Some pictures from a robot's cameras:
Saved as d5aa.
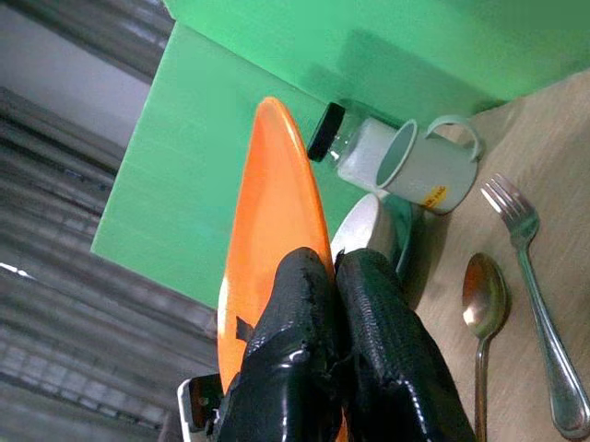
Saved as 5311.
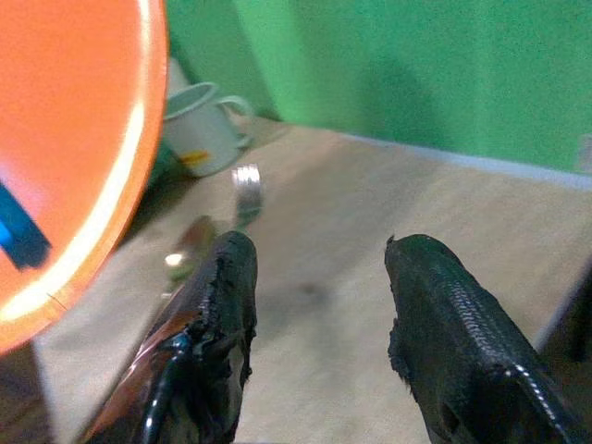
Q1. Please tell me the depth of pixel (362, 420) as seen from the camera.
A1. I'd say 6.7 in.

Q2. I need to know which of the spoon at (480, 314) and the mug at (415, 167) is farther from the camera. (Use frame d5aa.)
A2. The mug is farther.

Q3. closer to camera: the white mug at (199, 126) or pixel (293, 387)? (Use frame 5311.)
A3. Pixel (293, 387) is nearer the lens.

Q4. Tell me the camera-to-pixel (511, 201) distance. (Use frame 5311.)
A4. Somewhere near 9.3 in.

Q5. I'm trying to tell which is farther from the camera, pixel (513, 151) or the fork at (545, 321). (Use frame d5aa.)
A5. Pixel (513, 151) is further away.

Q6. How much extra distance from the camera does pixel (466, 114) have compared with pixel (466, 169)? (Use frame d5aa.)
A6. Roughly 2.2 in farther from the camera.

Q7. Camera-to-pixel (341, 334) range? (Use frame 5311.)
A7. Close to 8.2 in.

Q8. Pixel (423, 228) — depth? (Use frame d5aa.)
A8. Pixel (423, 228) sits about 16.6 in away.

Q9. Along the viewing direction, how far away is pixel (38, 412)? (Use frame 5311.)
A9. It's roughly 9.9 in from the lens.

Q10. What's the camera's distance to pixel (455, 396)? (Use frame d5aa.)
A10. About 2.4 in from the camera.

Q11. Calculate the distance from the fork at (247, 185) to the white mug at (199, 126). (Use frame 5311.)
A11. My estimate is 3.4 in.

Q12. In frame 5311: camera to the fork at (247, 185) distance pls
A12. 14.2 in or so.

